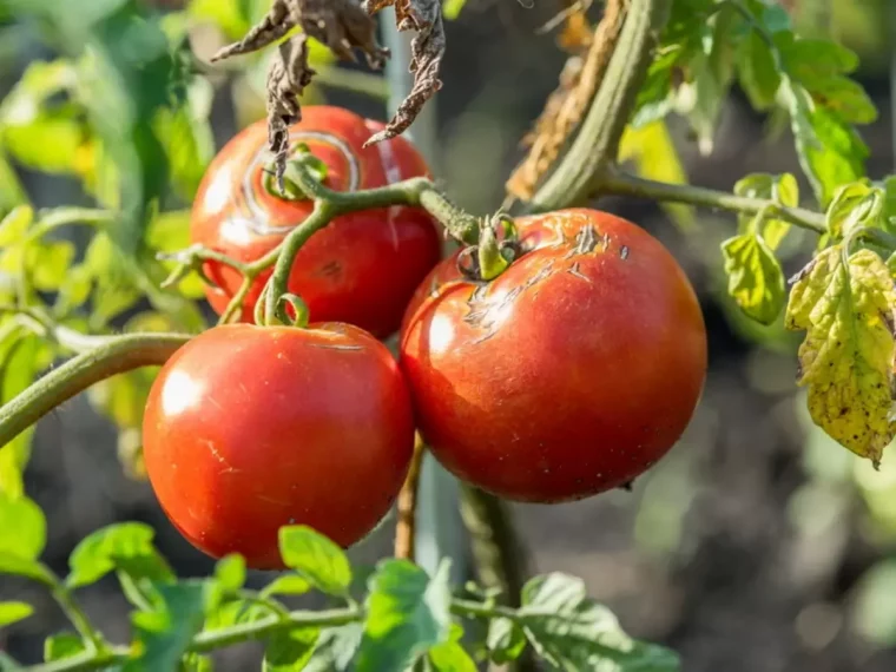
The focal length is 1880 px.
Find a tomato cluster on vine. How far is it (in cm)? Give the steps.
Position in the image: (450, 380)
Edges: (158, 380), (705, 333)
Size in the image = sqrt((705 - 158)**2 + (380 - 333)**2) = 549 px
Actual size ~ 13.4 cm
Distance from the camera = focal length * actual size / size in the image = 1880 * 13.4 / 549 = 45.9 cm
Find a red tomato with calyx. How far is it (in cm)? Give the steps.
Position in the image: (558, 360)
Edges: (421, 433), (692, 289)
Size in the image = sqrt((692 - 421)**2 + (433 - 289)**2) = 307 px
Actual size ~ 7.5 cm
Distance from the camera = focal length * actual size / size in the image = 1880 * 7.5 / 307 = 45.9 cm
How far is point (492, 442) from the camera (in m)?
0.46
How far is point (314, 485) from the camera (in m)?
0.45
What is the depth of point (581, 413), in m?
0.45
